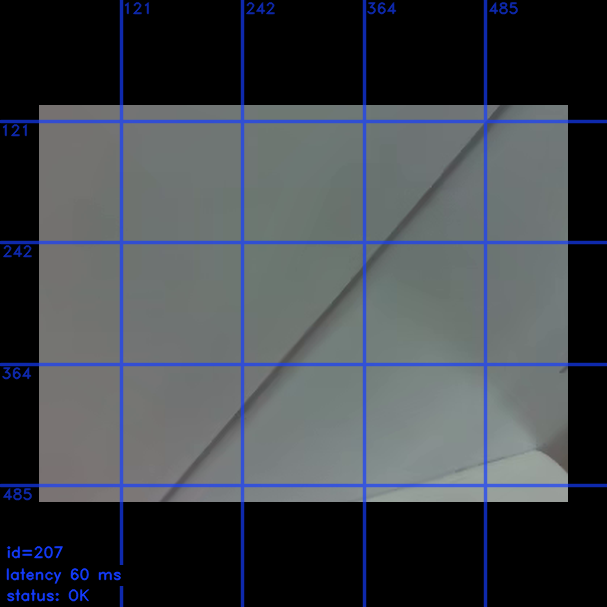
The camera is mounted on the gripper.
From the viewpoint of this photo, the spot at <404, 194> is 0.301 meters away.
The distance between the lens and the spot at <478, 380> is 0.546 meters.
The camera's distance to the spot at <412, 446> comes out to 0.580 meters.
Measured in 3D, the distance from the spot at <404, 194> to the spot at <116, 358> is 0.111 meters.
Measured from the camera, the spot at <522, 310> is 0.483 meters away.
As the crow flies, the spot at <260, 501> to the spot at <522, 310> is 0.173 meters.
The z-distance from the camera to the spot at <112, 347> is 0.272 meters.
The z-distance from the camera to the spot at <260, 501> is 0.474 meters.
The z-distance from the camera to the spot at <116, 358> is 0.278 meters.
